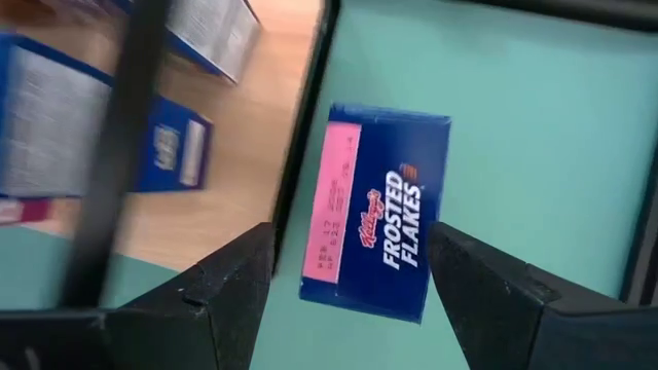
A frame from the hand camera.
**in the picture how much farther away the spot at pixel (355, 262) is than the spot at pixel (514, 283)**
around 5.6 cm

**I need to know: is the spot at pixel (204, 23) nearer the camera than the spot at pixel (538, 15) is?**
yes

**what is distance of the spot at pixel (516, 337) to the camera**
around 6.5 cm

**Which lies at the greater depth: the spot at pixel (273, 22) or the spot at pixel (204, 272)?**
the spot at pixel (273, 22)

**Tell me the distance between the spot at pixel (204, 272) and the spot at pixel (538, 15).**
around 27.7 cm

**How long would a straight line from the spot at pixel (204, 23) to the spot at pixel (516, 337) be?**
around 16.8 cm

